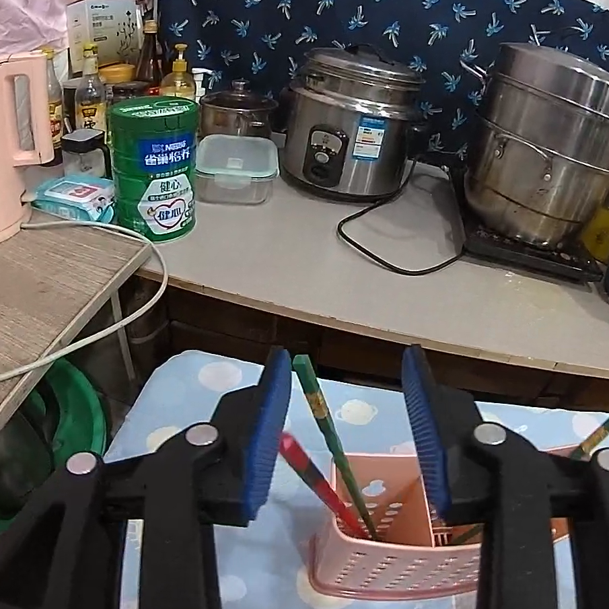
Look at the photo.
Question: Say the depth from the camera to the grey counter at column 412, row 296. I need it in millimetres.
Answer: Depth: 560 mm.

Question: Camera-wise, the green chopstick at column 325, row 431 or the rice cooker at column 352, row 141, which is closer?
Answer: The green chopstick is closer.

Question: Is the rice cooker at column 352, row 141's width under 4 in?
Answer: No

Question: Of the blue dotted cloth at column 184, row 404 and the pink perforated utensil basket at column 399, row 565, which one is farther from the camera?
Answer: The blue dotted cloth is the farther one.

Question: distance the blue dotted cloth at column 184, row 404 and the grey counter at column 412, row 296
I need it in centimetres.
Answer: I get 32.8 cm.

